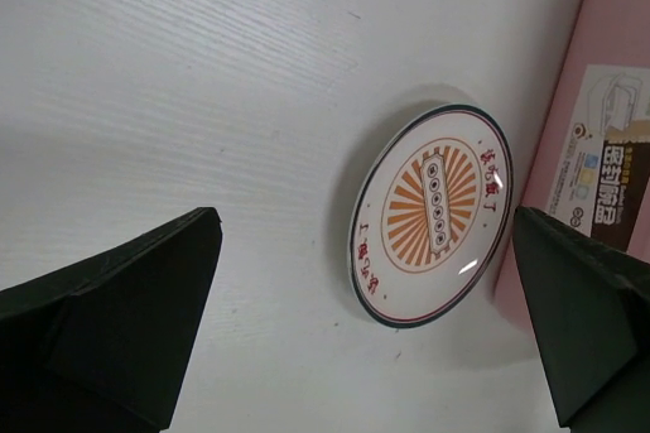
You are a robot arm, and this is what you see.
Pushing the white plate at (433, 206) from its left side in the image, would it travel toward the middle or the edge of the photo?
the edge
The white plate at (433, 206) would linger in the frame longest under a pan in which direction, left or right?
right
